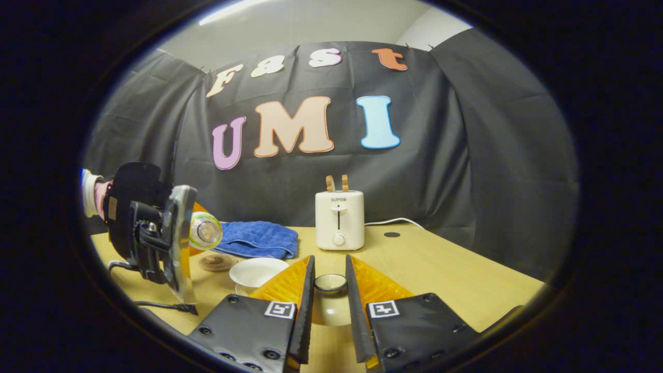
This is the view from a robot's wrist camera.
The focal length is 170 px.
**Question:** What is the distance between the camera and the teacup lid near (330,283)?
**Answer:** The camera is 4.5 in from the teacup lid near (330,283).

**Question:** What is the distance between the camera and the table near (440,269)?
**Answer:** The camera is 9.6 in from the table near (440,269).

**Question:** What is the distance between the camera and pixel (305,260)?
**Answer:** The camera is 5.4 in from pixel (305,260).

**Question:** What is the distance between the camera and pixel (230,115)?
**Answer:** The camera is 28.7 in from pixel (230,115).

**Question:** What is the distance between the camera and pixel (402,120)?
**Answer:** The camera is 25.4 in from pixel (402,120).

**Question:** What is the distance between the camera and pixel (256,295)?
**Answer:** The camera is 2.9 in from pixel (256,295).

